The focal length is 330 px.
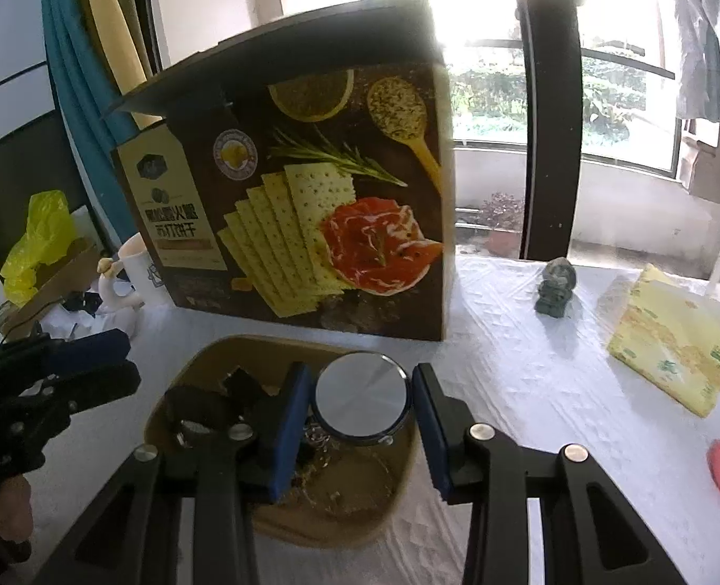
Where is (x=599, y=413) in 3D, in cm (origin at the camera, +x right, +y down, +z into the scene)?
(17.5, 9.0, 17.6)

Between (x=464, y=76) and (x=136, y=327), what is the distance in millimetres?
1905

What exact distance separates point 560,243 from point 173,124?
497 millimetres

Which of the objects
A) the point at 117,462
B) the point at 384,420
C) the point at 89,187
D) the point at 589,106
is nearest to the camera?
the point at 384,420

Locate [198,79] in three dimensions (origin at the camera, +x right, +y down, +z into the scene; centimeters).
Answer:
(-12.6, -16.5, 18.8)

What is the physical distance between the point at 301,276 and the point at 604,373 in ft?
0.877

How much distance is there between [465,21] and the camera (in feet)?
4.026

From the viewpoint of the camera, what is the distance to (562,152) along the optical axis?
0.334 metres

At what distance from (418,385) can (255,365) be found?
167 mm

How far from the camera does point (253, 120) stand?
18.8 centimetres

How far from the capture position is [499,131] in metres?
1.581

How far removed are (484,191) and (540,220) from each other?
138.1cm

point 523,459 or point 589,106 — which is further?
point 589,106

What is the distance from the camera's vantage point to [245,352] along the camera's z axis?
232mm

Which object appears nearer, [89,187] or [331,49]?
[331,49]

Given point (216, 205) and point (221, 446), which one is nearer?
point (221, 446)

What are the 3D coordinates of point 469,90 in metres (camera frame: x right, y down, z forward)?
(0.626, -1.150, 1.511)

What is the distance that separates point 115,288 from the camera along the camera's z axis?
0.420 m

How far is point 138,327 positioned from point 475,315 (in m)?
0.399

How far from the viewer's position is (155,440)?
0.164m

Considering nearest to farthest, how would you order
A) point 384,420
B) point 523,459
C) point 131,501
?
point 131,501
point 523,459
point 384,420

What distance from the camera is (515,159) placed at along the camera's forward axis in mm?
1461

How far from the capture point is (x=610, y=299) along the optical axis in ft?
0.849
